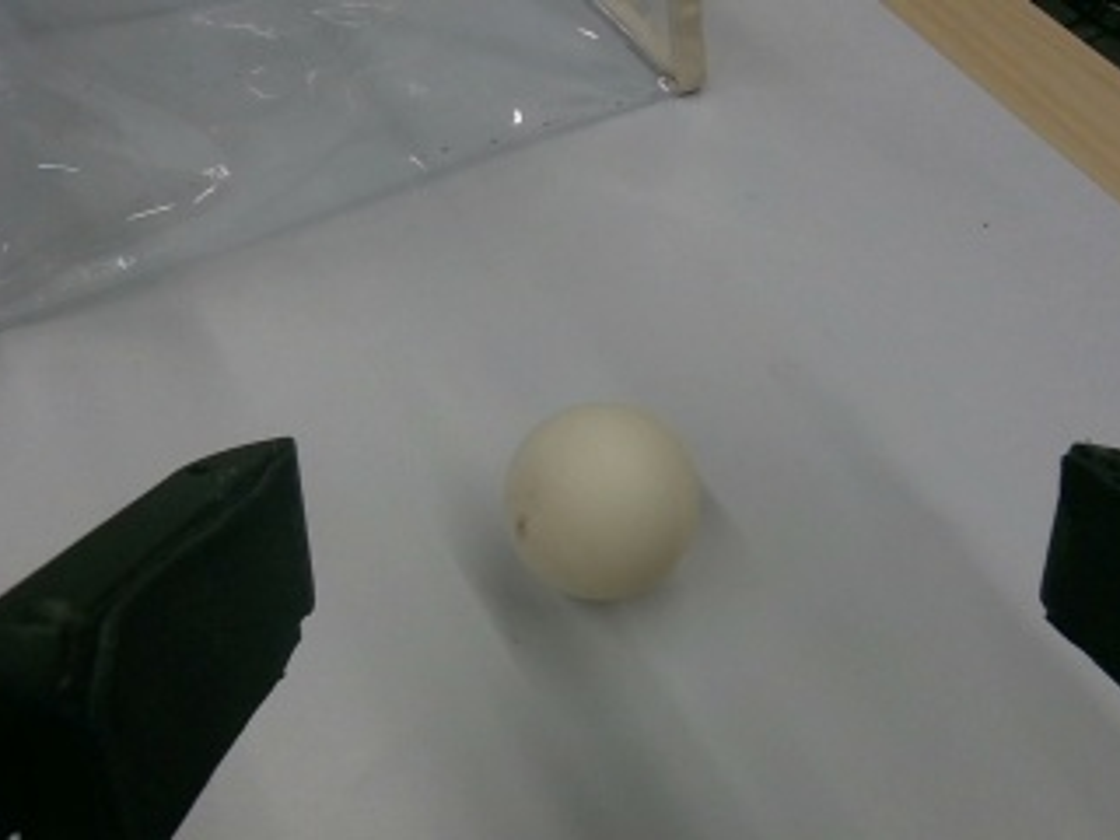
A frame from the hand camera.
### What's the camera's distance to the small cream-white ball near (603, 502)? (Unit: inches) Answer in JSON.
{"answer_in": 5.4}

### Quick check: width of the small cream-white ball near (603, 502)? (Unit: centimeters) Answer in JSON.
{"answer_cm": 3.8}

